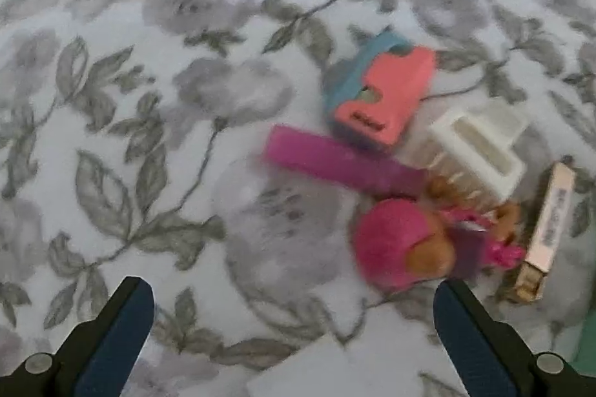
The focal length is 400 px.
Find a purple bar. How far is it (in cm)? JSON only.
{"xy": [316, 155], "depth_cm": 19.6}
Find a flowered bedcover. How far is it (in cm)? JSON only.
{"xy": [46, 115], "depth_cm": 21.4}
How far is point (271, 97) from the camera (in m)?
0.218
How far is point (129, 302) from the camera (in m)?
0.096
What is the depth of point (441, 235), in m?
0.156
